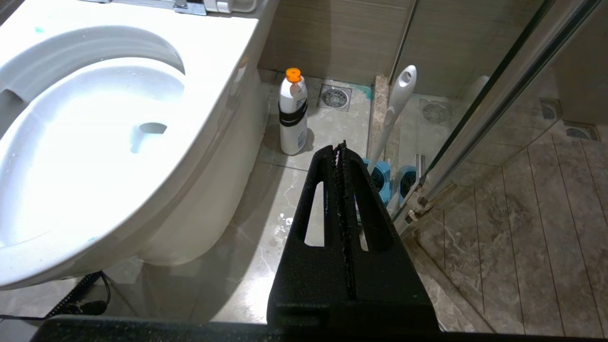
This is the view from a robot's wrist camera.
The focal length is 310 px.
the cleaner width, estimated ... 6.8 centimetres
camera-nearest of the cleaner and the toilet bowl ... The toilet bowl
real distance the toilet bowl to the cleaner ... 39.6 centimetres
